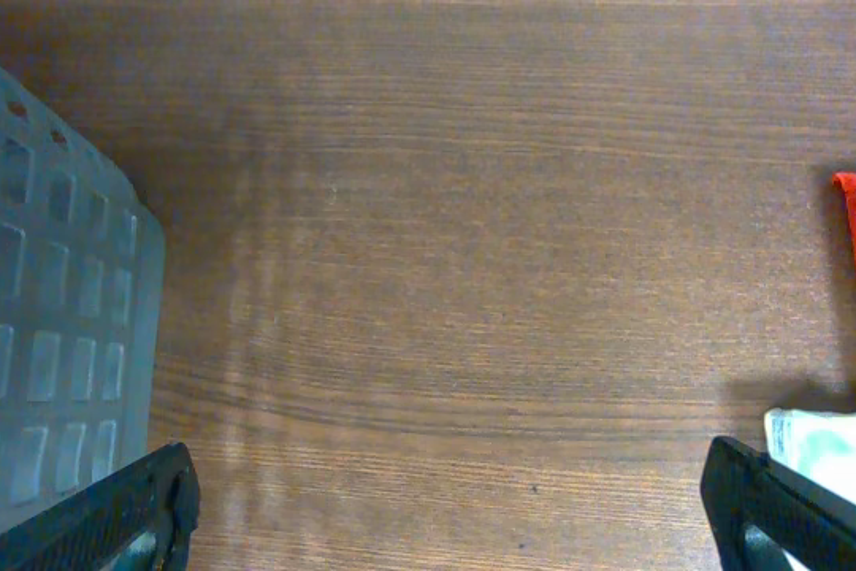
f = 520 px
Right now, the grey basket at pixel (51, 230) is 8.4 inches from the gripper tips.
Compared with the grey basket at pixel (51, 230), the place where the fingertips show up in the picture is lower.
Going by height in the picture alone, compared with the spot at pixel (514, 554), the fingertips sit higher.
